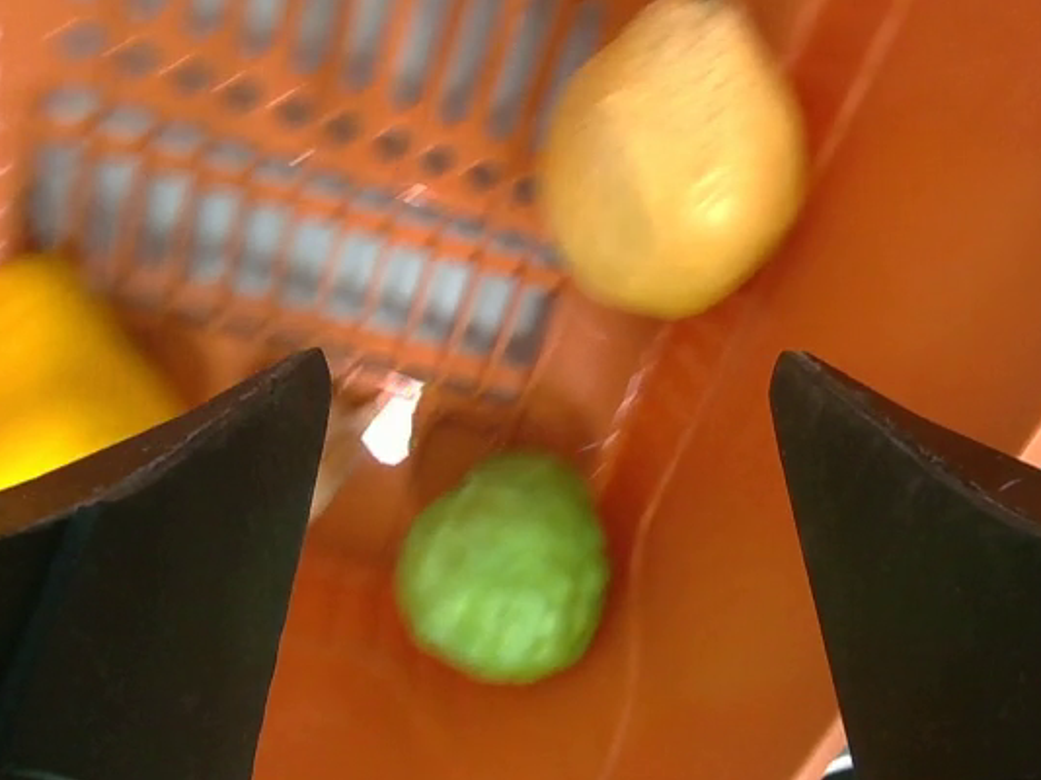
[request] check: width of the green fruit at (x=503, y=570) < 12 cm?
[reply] Yes.
